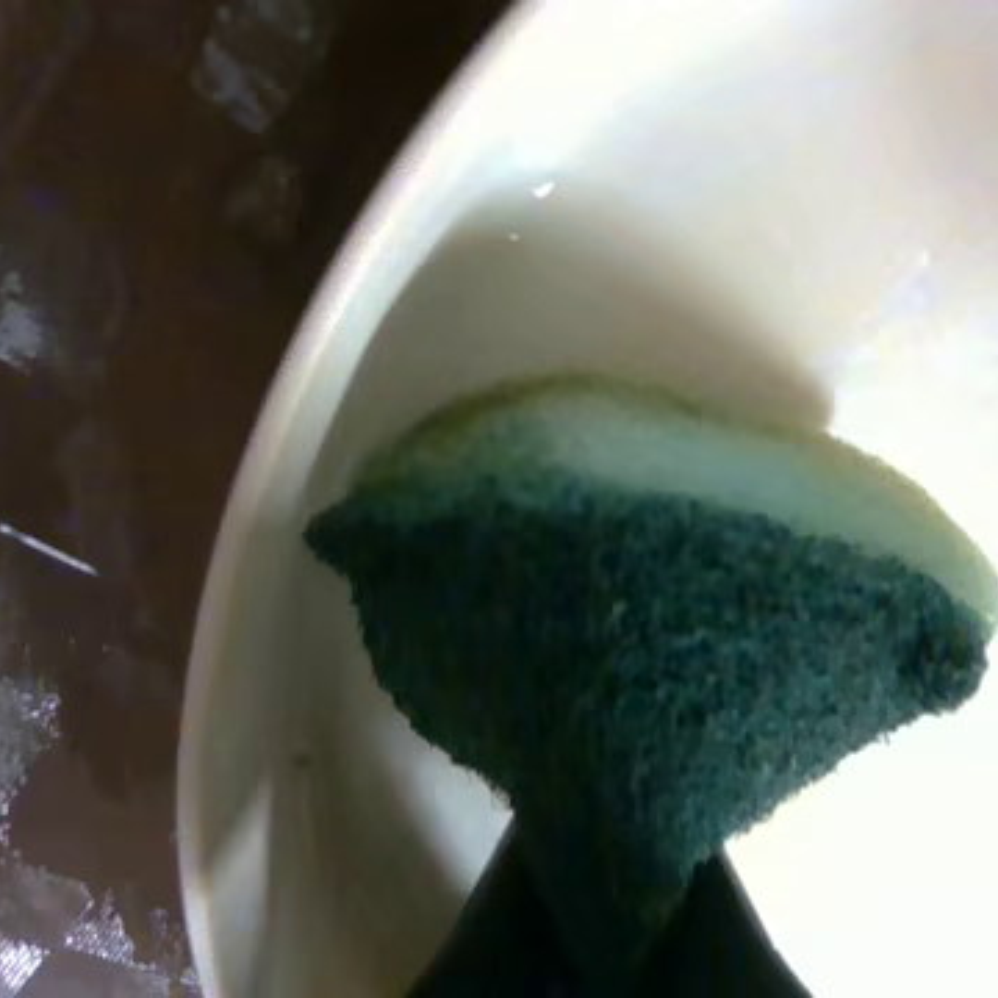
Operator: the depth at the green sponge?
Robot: Approx. 68 millimeters.
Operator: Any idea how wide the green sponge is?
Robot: Approx. 45 millimeters.
